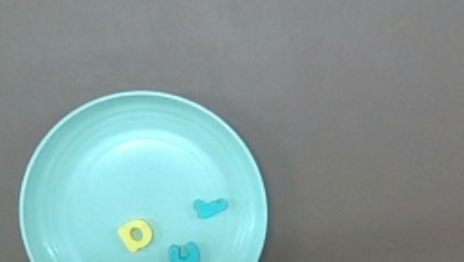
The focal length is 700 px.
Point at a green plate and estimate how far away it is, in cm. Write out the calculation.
Pixel: (134, 156)
Edge pixels: (20, 213), (266, 213)
Span in pixels = 266 − 20 = 246 px
Actual span ≈ 19.6 cm
Distance = focal length × actual span / span in pixels = 700 × 19.6 / 246 = 55.8 cm
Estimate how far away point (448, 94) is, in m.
0.596
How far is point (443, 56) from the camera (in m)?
0.592
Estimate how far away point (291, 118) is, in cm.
58.9
